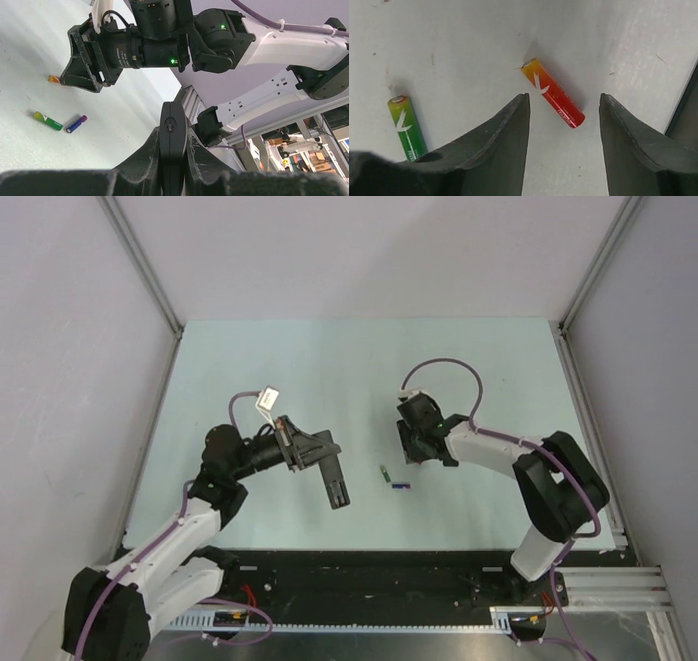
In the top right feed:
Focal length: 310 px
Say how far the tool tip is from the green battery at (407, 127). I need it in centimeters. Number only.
8.6
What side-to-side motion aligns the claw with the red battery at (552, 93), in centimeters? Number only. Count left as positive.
0.6
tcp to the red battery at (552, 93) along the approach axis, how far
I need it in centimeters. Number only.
0.6
